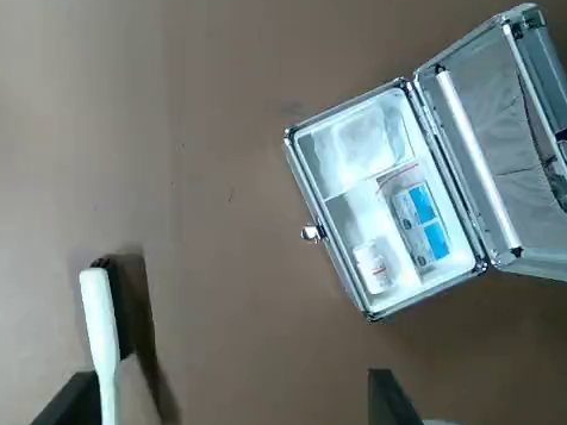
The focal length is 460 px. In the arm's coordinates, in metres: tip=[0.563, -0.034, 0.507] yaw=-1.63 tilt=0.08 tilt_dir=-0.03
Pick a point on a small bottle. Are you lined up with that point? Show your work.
Small bottle: pixel (372, 266)
Going straight down, the gripper lands at: (260, 239)
Offset right in the picture ≈ 0.136 m
Offset up in the picture ≈ -0.023 m
Picture right, in the arm's axes = (cos(yaw), sin(yaw)) = (cos(-1.63), sin(-1.63)) = (-0.059, -0.998)
Picture up, in the arm's axes = (-sin(yaw), cos(yaw)) = (0.998, -0.059)
Move = offset right × picture right + offset up × picture up = 0.136 × (-0.059, -0.998) + (-0.023) × (0.998, -0.059) = (-0.031, -0.134) m
New position = tip + move = (0.563, -0.034) + (-0.031, -0.134) = (0.532, -0.168) m
Distance to move = √((-0.031)² + (-0.134)²) = 0.138 m
Lined up (within 0.02 m)? 0.138 ≥ 0.02, so no
